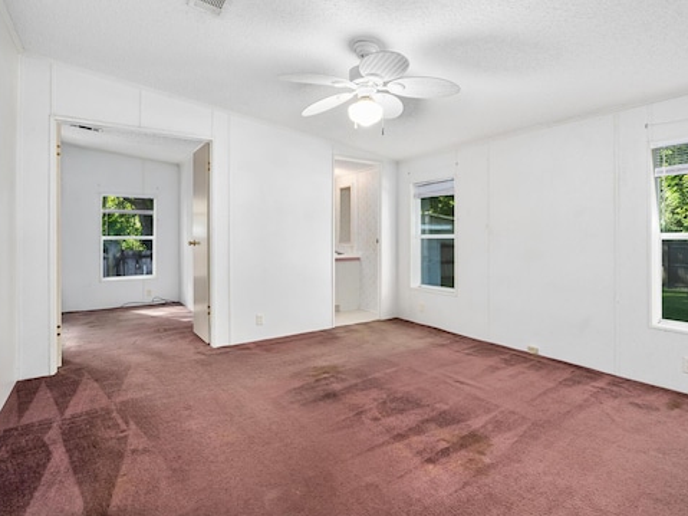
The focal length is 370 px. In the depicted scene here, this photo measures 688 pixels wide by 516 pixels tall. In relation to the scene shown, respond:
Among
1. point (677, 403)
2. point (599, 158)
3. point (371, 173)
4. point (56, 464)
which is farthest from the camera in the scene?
point (371, 173)

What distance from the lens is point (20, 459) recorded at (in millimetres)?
2186

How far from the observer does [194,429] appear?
8.16ft

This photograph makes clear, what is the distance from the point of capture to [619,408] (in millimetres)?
2579

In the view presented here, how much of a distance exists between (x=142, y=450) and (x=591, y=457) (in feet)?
8.28

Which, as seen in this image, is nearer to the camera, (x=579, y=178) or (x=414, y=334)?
(x=579, y=178)

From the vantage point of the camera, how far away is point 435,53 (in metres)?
2.59

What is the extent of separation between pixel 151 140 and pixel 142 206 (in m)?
2.14

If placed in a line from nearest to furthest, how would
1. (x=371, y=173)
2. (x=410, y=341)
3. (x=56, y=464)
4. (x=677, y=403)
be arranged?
(x=56, y=464) → (x=677, y=403) → (x=410, y=341) → (x=371, y=173)

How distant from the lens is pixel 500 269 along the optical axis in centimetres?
417

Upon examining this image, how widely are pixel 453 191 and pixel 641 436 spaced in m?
3.33

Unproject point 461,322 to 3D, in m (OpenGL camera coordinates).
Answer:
(1.52, -0.82, -4.67)

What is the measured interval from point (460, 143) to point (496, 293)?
190 cm

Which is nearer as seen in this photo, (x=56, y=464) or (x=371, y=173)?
(x=56, y=464)

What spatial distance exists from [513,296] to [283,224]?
9.35 ft

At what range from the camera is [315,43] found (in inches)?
104

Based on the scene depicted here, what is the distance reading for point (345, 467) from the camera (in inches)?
78.7

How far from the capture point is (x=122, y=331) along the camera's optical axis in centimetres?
516

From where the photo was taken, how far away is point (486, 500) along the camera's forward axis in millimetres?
1703

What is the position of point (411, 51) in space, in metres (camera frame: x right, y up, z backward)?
(0.49, 1.47, -2.59)

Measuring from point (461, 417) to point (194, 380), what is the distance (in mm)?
2243

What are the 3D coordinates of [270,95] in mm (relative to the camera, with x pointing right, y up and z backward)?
(-706, 1612, -3716)

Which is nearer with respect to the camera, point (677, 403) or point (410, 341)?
point (677, 403)
